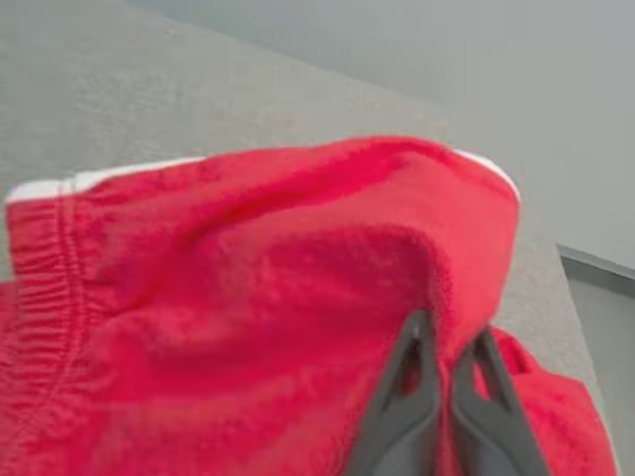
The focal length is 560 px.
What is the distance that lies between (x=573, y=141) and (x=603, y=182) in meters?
0.089

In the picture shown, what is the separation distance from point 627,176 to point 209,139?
650mm

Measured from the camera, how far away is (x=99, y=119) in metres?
0.288

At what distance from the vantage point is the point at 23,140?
0.266 metres

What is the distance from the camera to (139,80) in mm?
319

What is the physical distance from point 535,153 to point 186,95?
1.773 ft

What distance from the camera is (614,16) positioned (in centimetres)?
59.4

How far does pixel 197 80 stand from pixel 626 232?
2.329 ft

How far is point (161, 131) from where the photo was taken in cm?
29.4

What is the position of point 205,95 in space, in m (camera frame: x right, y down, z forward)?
(-0.057, -0.075, 0.327)

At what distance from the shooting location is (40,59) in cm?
30.7

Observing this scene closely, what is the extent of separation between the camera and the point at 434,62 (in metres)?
0.665

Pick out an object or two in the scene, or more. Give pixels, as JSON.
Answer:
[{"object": "garment", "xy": [180, 345]}]

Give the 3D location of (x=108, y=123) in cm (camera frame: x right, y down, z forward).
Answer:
(-9.3, -5.1, 28.9)

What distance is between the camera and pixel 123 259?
16.9 cm
